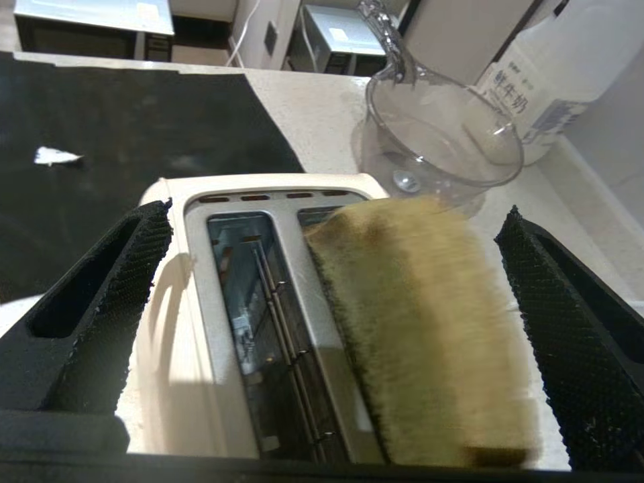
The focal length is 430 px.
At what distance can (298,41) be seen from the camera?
165.6cm

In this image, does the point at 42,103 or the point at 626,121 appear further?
the point at 626,121

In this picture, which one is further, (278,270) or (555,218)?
(555,218)

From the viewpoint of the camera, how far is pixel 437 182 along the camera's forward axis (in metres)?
0.405

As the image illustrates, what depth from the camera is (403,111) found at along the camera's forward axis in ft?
1.553

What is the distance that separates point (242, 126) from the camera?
43.7 cm

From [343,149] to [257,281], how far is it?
0.947 feet

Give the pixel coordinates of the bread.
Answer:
[426,329]

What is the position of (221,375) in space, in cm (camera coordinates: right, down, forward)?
(-3.1, 4.1, 13.2)

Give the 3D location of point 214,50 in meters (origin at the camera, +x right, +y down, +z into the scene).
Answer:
(-0.503, -0.889, 1.995)

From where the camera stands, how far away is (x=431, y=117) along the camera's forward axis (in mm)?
494

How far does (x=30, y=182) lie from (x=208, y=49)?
188.9 cm

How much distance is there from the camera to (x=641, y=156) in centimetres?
50.6

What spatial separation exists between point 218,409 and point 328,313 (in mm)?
60

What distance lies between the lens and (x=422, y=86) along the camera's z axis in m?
0.466

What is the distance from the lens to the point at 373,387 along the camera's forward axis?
15.1 centimetres

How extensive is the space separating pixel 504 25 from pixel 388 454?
0.817 m

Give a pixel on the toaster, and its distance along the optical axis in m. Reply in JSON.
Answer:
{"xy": [265, 322], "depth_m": 0.203}

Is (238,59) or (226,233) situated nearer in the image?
(226,233)
